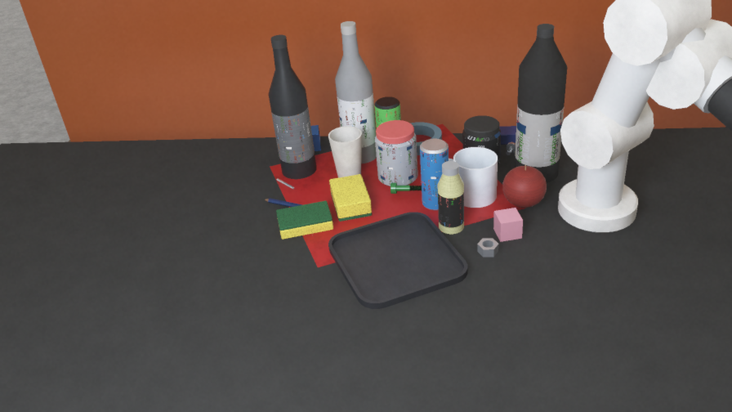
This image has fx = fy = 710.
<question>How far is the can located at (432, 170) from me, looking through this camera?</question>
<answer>1.3m.</answer>
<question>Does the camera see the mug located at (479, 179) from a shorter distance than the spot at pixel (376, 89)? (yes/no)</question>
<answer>Yes.</answer>
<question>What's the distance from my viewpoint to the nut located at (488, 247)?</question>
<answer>1.3m.</answer>
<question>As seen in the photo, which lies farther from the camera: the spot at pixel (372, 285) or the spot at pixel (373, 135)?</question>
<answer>The spot at pixel (373, 135).</answer>
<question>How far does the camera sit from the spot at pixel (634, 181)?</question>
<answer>1.4m.</answer>
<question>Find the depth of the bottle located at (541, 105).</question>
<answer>1.3m.</answer>
